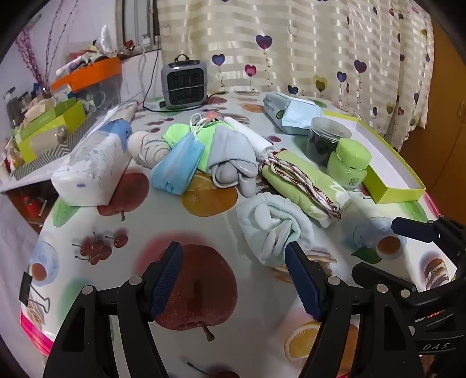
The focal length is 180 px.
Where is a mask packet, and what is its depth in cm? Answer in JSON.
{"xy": [291, 112], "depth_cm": 28.9}
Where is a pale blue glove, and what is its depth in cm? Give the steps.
Pixel: (271, 224)
Opposite edges: (248, 246), (299, 207)
Apparent size = √((299 − 248)² + (246 − 207)²) = 64 px
Physical size ≈ 5.0 cm
Distance = focal length × physical size / apparent size = 180 × 5.0 / 64 = 14.1 cm
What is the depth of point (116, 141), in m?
0.207
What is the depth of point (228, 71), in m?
0.534
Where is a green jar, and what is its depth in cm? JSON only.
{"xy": [348, 163], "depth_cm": 19.0}
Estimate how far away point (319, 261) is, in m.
0.151
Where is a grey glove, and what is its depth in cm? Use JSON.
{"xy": [233, 163], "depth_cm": 19.3}
